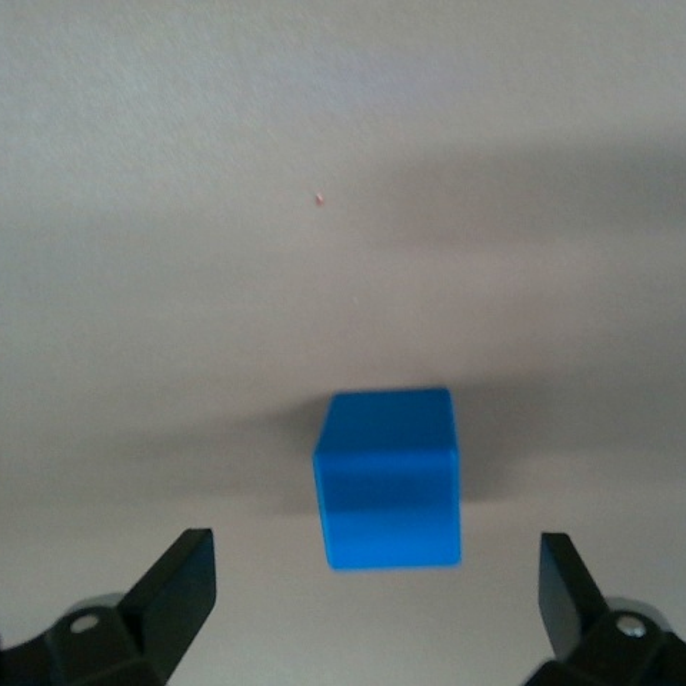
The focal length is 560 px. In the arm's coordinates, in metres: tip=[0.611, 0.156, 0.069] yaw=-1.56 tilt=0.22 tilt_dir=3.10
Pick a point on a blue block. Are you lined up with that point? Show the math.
Blue block: at (385, 453)
Spot straight below the gripper: (387, 497)
Gap right in the image ~ -0.001 m
Gap up in the image ~ 0.016 m
Image right, in the arm's axes = (cos(yaw), sin(yaw)) = (cos(-1.56), sin(-1.56)) = (0.011, -1.000)
Image up, in the arm's axes = (-sin(yaw), cos(yaw)) = (1.000, 0.011)
Move = gap right * image right + gap up * image up = -0.001 * (0.011, -1.000) + 0.016 * (1.000, 0.011) = (0.016, 0.001) m
Target = tip + move = (0.611, 0.156) + (0.016, 0.001) = (0.627, 0.157) m
Length of the move = sqrt(0.016**2 + 0.001**2) = 0.016 m
Lined up (within 0.02 m)? 0.016 < 0.02, so yes
